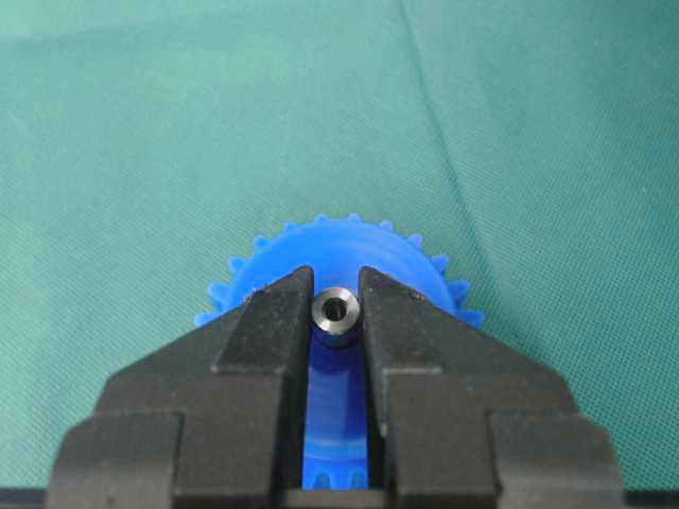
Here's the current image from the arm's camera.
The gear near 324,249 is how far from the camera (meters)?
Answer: 0.179
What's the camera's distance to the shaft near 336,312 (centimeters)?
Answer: 15.4
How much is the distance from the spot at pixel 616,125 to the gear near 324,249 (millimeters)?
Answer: 135
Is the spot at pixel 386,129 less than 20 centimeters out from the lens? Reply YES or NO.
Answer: NO
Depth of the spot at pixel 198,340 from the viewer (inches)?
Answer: 4.2
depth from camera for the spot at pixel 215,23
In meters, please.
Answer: 0.273
